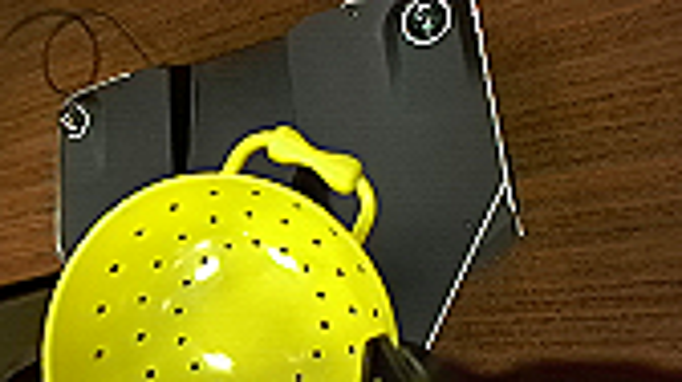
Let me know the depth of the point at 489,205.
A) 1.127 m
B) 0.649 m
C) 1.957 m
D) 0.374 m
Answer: D)
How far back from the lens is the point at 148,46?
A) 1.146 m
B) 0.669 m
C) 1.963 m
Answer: B)
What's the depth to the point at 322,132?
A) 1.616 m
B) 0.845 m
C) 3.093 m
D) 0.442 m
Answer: D)
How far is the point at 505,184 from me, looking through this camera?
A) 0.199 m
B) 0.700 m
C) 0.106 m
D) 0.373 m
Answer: D)
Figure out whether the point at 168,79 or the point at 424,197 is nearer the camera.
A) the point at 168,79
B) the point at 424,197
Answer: B)
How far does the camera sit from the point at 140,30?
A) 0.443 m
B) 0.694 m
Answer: B)
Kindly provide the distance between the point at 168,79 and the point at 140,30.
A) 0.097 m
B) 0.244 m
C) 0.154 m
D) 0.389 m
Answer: B)
